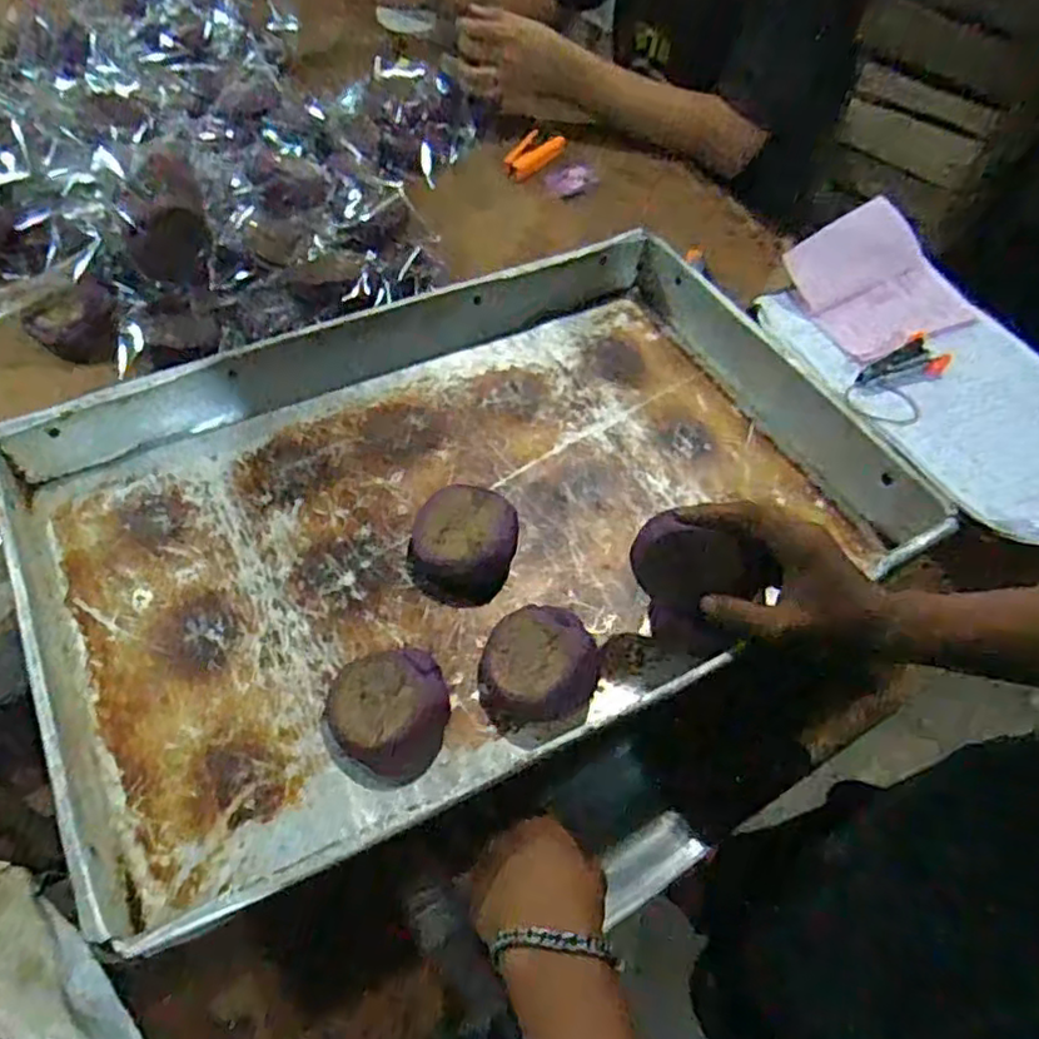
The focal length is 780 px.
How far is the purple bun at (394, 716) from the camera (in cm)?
51.5
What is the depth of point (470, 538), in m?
0.570
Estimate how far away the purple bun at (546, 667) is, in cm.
53.1
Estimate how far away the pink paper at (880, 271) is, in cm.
79.3
